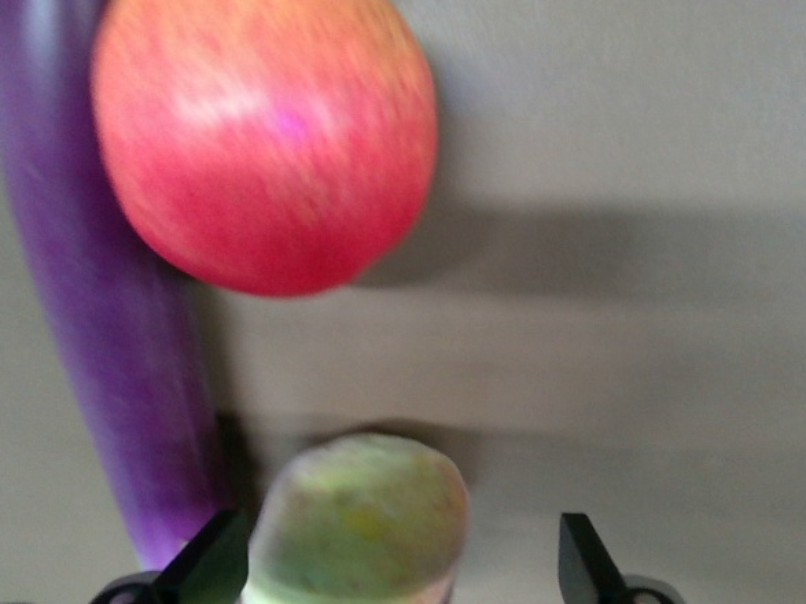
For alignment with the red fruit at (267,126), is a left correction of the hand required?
Yes
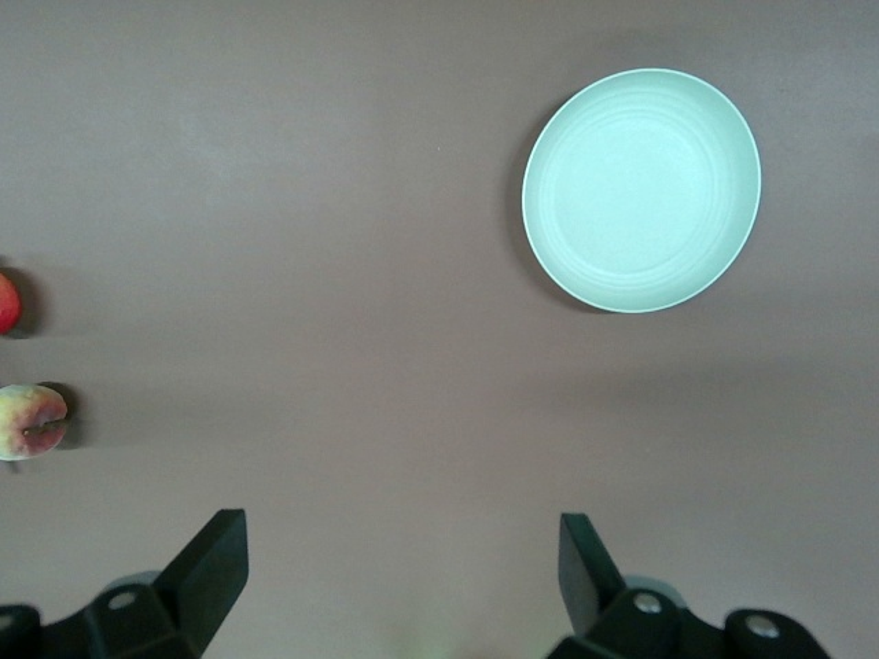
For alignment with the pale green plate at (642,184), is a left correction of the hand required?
No
